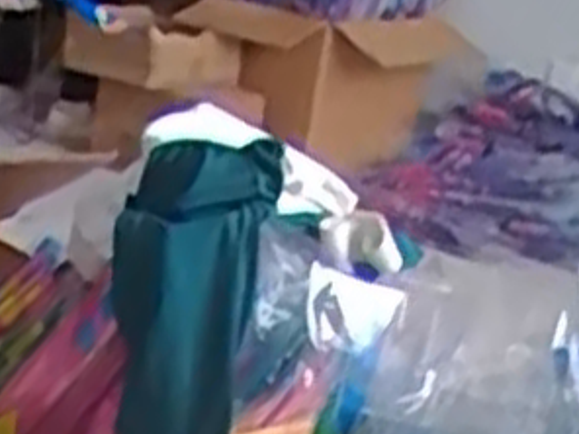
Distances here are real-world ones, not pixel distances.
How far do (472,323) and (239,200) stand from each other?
0.689 feet

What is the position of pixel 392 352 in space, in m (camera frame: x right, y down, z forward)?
(0.075, 0.099, 1.016)

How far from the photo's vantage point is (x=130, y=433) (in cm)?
109.3

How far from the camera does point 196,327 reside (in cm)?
110.4

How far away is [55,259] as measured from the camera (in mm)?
1591

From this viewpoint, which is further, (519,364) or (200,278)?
(200,278)

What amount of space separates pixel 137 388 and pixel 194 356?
0.170 ft

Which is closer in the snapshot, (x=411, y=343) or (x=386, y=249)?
(x=411, y=343)

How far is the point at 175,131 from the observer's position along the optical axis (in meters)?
1.150

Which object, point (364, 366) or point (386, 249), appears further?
point (386, 249)

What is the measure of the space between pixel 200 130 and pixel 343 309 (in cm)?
22.2

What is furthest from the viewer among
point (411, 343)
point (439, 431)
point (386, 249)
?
point (386, 249)

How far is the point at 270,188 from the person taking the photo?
1.140 meters

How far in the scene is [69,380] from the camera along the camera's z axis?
3.720 feet

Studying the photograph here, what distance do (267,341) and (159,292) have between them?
0.395 feet

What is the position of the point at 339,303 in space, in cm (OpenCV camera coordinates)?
(3.7, 6.6, 104.7)

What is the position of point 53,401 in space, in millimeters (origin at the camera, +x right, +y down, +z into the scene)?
(-196, 154, 1139)

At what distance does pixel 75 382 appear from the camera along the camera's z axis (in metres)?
1.130

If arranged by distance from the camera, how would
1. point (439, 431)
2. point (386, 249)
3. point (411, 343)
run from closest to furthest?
point (439, 431), point (411, 343), point (386, 249)

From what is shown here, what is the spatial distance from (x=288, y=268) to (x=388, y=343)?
0.161 meters

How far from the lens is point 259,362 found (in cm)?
118.3

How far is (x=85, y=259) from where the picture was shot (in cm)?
126.1

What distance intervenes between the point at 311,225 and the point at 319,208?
32mm
